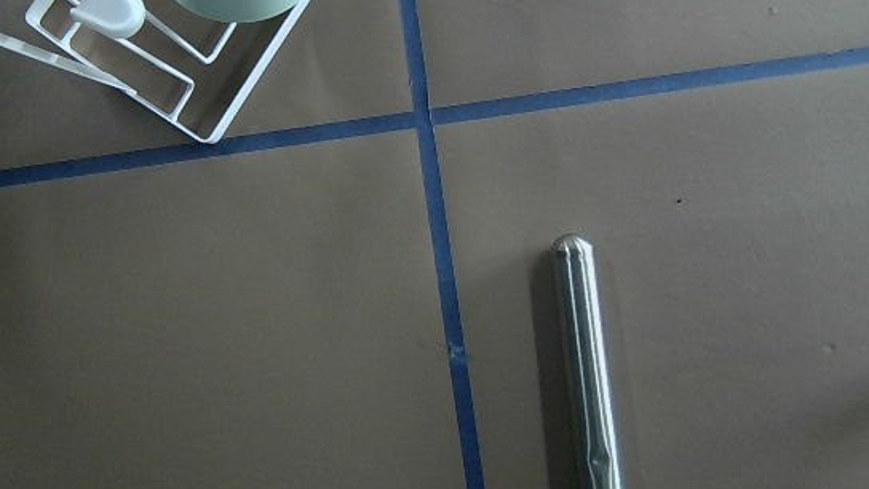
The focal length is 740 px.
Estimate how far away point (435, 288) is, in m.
0.421
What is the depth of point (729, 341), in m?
0.413
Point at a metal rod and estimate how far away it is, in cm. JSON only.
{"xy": [598, 457], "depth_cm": 39.3}
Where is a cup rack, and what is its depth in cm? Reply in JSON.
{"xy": [187, 66], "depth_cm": 43.3}
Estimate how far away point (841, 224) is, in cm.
41.4
